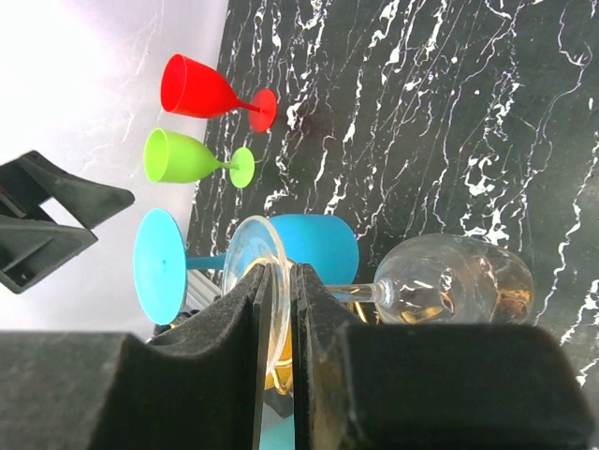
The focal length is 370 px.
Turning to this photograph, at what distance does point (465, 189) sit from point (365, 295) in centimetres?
23.9

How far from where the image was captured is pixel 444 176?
41.2 cm

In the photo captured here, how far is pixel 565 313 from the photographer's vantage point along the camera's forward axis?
33.2cm

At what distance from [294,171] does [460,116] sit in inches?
10.28

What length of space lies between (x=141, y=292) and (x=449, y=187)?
329mm

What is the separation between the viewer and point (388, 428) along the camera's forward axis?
1.12 inches

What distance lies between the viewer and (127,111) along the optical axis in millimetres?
697

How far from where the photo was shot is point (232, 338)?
73mm

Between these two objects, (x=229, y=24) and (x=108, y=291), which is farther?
(x=108, y=291)

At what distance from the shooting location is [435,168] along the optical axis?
0.420 metres

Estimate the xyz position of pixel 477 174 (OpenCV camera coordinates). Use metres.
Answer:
(0.188, -0.057, 0.387)

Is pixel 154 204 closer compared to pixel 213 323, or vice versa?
pixel 213 323

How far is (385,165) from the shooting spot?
0.466m

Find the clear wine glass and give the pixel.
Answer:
[457, 291]

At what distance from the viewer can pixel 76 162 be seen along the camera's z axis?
2.200ft

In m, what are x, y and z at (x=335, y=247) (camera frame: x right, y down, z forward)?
(0.030, 0.016, 0.313)

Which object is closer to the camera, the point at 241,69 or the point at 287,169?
the point at 287,169

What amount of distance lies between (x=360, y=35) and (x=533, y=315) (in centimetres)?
39.9
